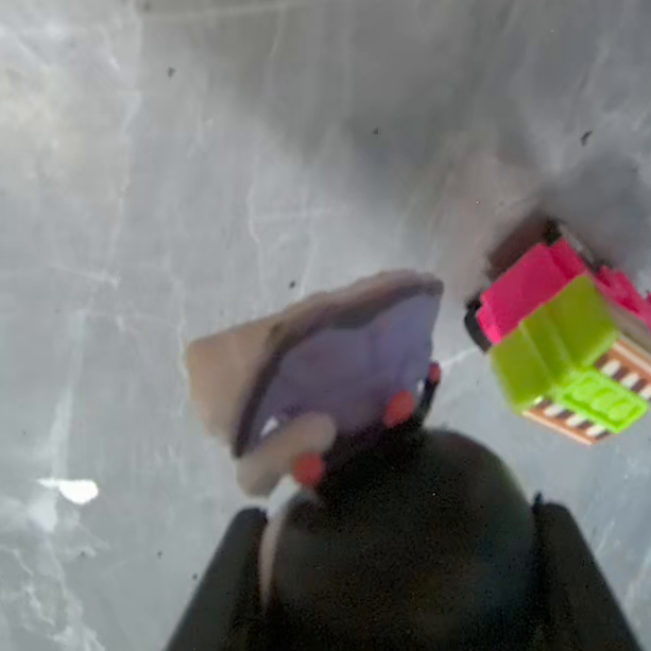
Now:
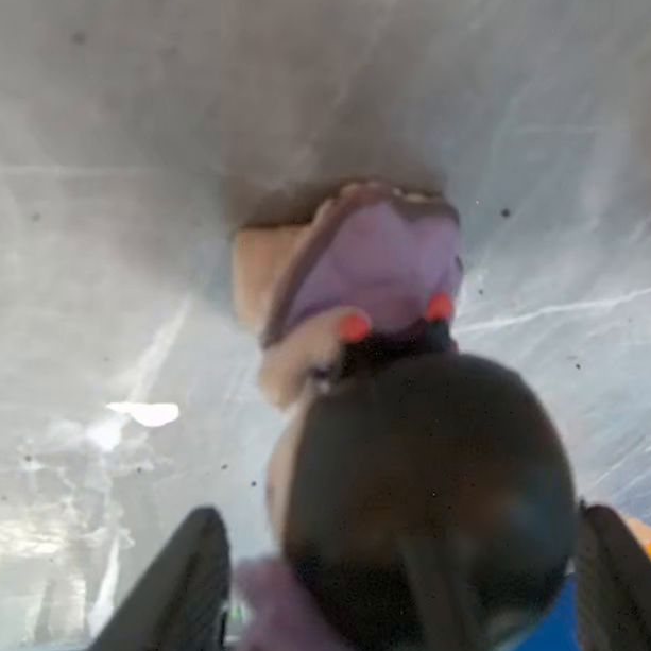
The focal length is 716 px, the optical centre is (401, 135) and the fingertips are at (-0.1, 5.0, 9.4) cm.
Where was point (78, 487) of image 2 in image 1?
[35, 574]
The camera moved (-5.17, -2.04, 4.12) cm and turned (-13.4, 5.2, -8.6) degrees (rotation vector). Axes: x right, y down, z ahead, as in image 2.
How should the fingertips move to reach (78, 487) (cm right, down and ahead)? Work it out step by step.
In image 1: (35, 574)
Lens distortion: small
Corrected for the turn = (35, 574) rotated by (13.4, -5.2, 8.6) degrees = (-57, 327)
Disparity in y = 327 - 487 = -160 px
Pixels from centre = 327 - 135 = 192 px
Depth = (focal length * move down - pixels from centre * move ahead) / disparity = (716 * (-2.04) - 192 * 4.12) / (-160) = (-1460.64 - 791.04) / (-160) = -2251.68 / (-160) = 14.1 cm
Right of the camera ≈ -6.4 cm
Down from the camera ≈ 6.5 cm
From the fingertips = (right, down, depth) - fingertips = (-6.4, 6.5, 14.1) - (-0.1, 5.0, 9.4) = (-6.3, 1.5, 4.7) cm
If I closed now, would that point be between the fingertips? no
